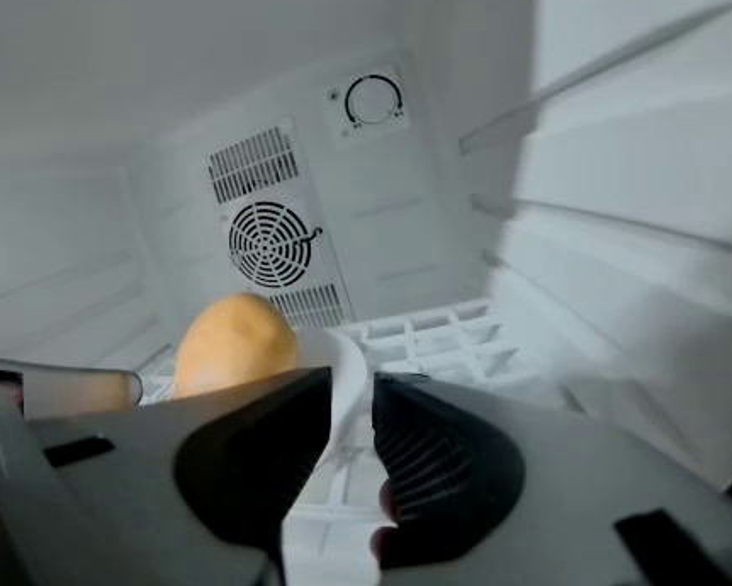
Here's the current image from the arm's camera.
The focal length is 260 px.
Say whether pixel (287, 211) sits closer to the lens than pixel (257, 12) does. nope
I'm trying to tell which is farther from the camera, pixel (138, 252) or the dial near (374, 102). pixel (138, 252)
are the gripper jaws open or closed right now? The jaws are slightly open, with a narrow gap between the tips.
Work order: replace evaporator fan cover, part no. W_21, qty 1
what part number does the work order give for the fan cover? W_21
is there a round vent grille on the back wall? Yes, there is.
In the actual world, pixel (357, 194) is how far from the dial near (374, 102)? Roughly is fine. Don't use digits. seventy-four millimetres
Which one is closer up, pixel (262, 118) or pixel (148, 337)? pixel (262, 118)
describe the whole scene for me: The camera looks into a white compartment, like the inside of a fridge or freezer, with ridged side walls and a white grid shelf. A rounded yellow-orange object sits on the left next to something white and curved, and the back wall has vents and a control knob. Two black gripper tips reach in from the bottom.
